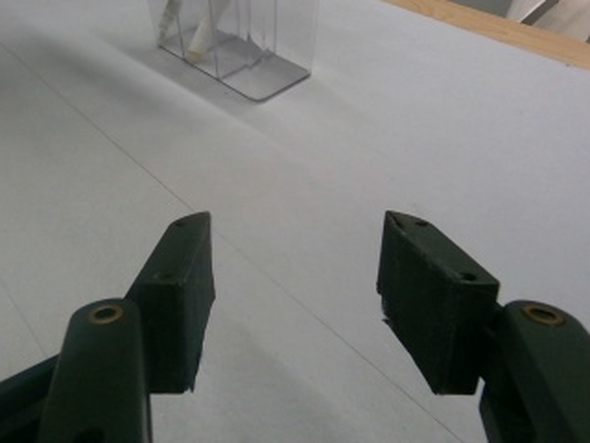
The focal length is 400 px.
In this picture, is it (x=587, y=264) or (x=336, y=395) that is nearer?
(x=336, y=395)

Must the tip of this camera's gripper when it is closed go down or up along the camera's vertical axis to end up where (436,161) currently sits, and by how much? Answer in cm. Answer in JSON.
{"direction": "up", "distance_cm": 4.2}

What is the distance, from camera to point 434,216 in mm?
216

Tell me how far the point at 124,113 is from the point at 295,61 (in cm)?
12.3

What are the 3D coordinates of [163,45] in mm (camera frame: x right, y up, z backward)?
(-109, 145, -320)

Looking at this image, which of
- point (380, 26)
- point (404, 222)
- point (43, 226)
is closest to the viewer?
point (404, 222)

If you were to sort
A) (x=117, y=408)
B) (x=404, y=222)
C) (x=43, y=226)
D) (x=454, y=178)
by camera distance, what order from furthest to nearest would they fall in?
(x=454, y=178)
(x=43, y=226)
(x=404, y=222)
(x=117, y=408)

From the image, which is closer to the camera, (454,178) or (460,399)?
(460,399)

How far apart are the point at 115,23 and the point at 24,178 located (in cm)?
20.5

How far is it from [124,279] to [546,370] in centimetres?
16.8

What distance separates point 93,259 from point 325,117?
16.8cm

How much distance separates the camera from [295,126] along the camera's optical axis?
26.1 centimetres

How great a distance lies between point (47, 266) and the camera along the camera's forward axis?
0.183m

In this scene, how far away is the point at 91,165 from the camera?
0.229 m

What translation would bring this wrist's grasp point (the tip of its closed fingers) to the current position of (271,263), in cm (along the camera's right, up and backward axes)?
(-1.0, -1.3, -7.9)

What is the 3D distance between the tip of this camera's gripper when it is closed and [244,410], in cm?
7.6

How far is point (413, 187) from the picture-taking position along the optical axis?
0.753 feet

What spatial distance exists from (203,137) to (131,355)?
21.0cm

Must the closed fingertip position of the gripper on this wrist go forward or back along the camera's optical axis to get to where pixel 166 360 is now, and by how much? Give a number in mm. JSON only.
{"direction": "back", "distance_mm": 40}

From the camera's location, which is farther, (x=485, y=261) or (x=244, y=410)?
(x=485, y=261)

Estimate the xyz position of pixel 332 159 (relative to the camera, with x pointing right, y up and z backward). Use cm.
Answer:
(2.2, 3.7, -24.2)

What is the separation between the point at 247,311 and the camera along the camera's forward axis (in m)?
0.174

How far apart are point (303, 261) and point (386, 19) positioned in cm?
28.0

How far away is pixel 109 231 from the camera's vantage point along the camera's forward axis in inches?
7.81

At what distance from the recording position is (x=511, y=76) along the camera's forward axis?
312 millimetres

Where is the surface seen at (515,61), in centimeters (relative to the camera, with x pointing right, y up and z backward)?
(17.2, 12.5, -32.8)

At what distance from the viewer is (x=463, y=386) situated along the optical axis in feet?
0.256
